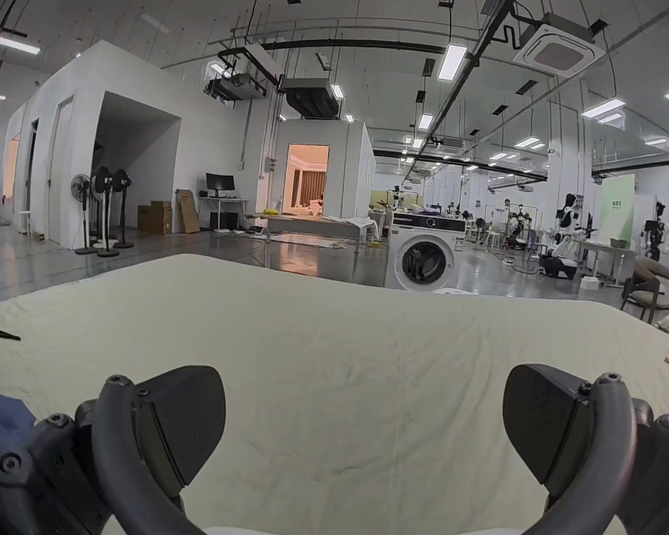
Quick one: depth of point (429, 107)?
It's roughly 288.5 inches from the lens.
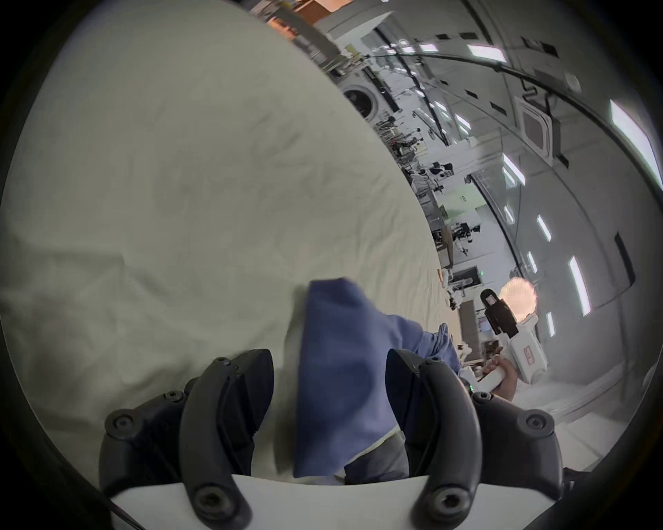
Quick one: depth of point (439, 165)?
It's roughly 164.2 inches from the lens.
